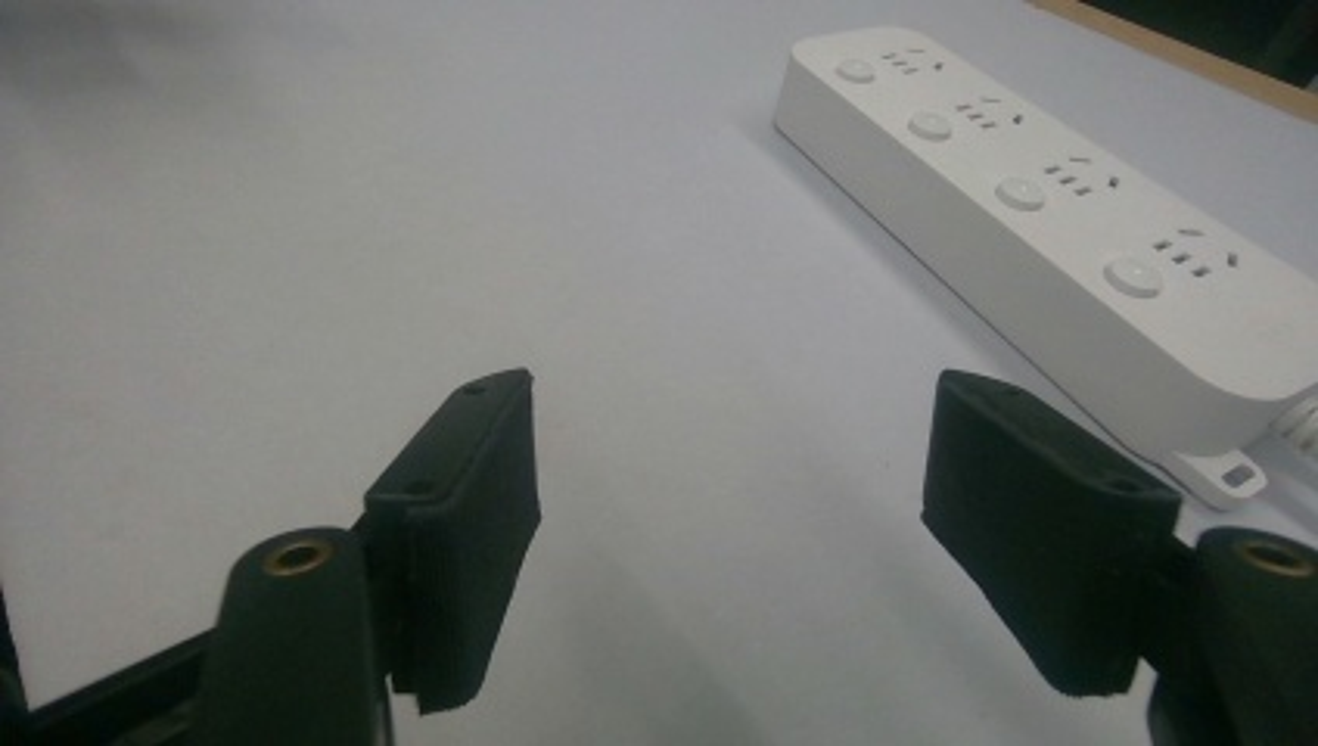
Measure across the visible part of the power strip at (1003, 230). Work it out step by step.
Physical span ~ 19.0 cm
Opposite edges: (780, 91), (1289, 409)
Span in the image = sqrt((1289 - 780)**2 + (409 - 91)**2) = 600 px
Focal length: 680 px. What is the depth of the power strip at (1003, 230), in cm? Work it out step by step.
Distance from the camera = focal length * physical span / span in the image = 680 * 19.0 / 600 = 21.5 cm
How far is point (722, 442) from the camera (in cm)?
17.9
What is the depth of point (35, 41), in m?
0.286
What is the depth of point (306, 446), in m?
0.169
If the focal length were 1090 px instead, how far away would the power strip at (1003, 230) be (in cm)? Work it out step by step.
Distance from the camera = focal length * physical span / span in the image = 1090 * 19.0 / 600 = 34.5 cm
